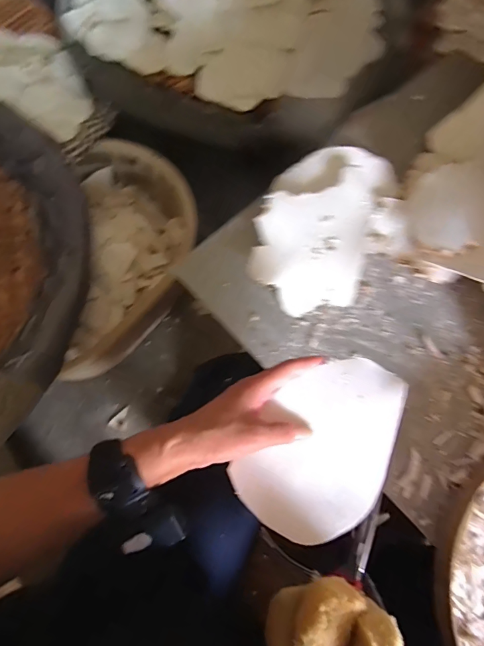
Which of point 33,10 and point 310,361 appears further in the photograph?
point 33,10

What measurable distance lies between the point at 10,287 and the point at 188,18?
73.7 centimetres

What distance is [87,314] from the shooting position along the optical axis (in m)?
0.78

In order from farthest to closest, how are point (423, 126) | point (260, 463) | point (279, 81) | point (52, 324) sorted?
point (279, 81) > point (52, 324) > point (423, 126) > point (260, 463)

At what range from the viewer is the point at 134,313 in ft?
2.62

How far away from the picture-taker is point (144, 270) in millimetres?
834

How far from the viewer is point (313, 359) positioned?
15.21 inches

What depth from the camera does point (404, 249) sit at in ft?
1.69

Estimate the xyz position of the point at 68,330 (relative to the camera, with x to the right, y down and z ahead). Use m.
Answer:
(-0.303, 0.013, 0.705)

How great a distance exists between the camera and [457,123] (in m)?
0.56

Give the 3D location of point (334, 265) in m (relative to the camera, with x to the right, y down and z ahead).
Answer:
(0.116, -0.072, 0.504)

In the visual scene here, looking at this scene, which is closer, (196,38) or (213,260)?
(213,260)

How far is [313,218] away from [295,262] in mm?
61

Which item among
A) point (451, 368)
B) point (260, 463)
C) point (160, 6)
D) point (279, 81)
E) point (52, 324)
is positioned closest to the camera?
point (260, 463)

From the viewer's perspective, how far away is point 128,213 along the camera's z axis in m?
0.94

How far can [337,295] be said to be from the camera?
501 mm

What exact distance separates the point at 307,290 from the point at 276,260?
0.177ft

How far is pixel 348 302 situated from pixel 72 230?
0.55m

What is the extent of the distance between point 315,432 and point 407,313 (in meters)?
0.23

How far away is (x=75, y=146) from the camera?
2.909 ft

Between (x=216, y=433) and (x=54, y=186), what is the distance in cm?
69.5

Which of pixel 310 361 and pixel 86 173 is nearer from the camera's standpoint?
pixel 310 361

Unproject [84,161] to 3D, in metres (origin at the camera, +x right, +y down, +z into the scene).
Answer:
(-0.356, -0.365, 0.912)
